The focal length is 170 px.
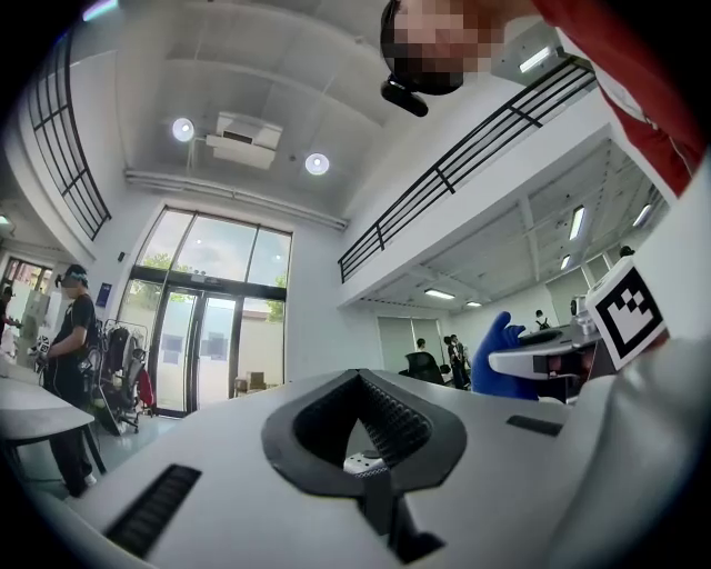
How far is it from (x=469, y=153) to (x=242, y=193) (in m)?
4.414

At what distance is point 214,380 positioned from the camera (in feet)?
7.225

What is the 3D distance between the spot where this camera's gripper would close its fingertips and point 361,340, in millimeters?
3892

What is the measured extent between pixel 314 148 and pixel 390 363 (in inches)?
214.86

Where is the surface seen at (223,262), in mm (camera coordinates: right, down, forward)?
(-2802, -496, 2987)

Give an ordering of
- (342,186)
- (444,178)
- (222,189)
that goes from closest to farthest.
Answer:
(444,178) → (222,189) → (342,186)

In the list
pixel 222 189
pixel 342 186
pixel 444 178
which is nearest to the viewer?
pixel 444 178

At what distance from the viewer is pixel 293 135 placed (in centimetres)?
274.9

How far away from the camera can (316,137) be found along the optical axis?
2872 millimetres

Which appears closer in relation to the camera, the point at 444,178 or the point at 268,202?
the point at 444,178

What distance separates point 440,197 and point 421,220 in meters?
0.511

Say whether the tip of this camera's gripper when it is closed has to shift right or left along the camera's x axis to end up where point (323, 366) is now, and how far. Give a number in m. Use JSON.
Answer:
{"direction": "left", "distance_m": 0.663}

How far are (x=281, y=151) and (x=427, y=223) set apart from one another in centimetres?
359.9

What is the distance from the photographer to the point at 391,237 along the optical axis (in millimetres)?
2834

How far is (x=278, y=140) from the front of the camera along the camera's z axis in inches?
101.00

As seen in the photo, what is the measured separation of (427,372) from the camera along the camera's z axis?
1338 mm

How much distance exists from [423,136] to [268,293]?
14.431 ft

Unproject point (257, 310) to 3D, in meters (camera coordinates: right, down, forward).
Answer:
(-2.010, 0.491, 3.083)

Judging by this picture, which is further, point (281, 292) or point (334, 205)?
point (334, 205)

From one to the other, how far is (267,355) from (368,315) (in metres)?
2.466

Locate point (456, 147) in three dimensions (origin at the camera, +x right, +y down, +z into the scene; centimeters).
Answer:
(143.1, -201.5, 180.8)

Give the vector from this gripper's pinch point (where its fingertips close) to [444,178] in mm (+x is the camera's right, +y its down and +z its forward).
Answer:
(1248, -1600, 1893)

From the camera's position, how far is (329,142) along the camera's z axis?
301.0 cm

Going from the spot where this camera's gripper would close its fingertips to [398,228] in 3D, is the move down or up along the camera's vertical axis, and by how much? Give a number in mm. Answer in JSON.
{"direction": "up", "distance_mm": 1046}

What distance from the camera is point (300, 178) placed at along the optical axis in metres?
3.730

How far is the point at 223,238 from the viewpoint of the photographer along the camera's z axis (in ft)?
10.332
